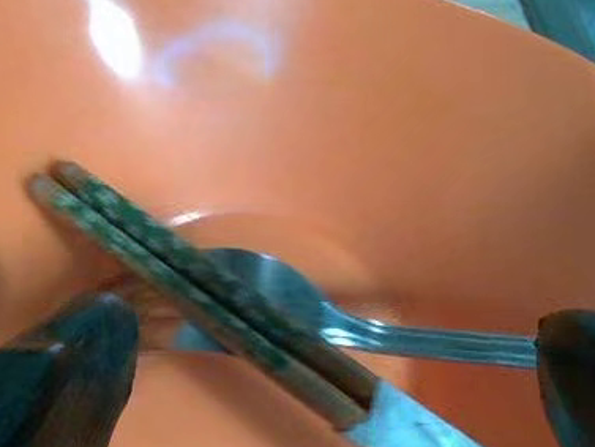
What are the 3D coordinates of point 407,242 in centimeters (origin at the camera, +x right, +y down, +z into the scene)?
(3.3, 0.6, 19.1)

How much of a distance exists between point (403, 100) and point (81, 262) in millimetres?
98

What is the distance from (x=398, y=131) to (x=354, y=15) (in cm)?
3.4

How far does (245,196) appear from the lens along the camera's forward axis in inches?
7.32

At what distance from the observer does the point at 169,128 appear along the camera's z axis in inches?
6.77

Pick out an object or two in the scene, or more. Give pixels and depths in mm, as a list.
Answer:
- chopsticks (242, 316): 141 mm

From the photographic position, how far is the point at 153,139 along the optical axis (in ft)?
0.558

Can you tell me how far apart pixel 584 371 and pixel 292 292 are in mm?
89

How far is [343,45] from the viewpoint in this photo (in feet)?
0.589

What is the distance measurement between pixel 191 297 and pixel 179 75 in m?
0.062

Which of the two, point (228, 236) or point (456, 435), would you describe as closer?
point (456, 435)

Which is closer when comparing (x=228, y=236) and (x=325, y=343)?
(x=325, y=343)

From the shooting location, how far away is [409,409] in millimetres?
130

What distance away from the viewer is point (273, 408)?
0.161 metres

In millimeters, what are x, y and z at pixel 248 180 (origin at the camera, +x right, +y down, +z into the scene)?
(-14, -12, 185)

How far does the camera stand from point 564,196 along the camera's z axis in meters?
0.177

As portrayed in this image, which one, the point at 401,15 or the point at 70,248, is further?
the point at 401,15

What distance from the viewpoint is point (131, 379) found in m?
0.101
